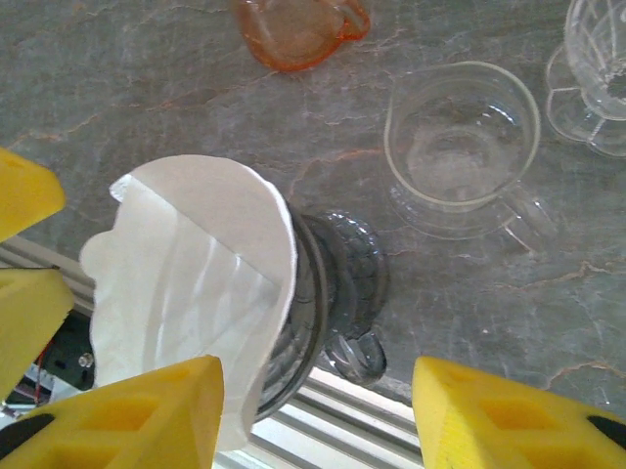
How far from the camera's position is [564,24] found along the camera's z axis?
10.67 inches

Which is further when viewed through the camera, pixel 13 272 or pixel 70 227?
pixel 70 227

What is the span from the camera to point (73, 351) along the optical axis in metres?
0.392

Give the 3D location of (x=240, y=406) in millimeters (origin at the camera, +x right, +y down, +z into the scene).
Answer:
(-26, 60, 130)

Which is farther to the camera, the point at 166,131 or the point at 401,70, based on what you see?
the point at 166,131

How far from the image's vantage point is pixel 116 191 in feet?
0.519

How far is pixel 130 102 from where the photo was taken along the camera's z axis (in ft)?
1.304

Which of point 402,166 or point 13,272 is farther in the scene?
point 402,166

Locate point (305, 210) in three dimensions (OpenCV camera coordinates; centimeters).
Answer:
(-1.0, -1.8, 32.8)

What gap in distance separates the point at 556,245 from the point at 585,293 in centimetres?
3.7

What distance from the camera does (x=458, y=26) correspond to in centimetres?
29.5

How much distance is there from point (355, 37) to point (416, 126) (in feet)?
0.309

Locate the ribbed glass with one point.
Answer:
(337, 274)

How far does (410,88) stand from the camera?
0.304 meters

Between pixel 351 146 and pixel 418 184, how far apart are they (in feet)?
0.209

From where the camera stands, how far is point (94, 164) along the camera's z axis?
0.409 m

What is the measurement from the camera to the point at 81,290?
407 mm

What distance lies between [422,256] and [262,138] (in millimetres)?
174
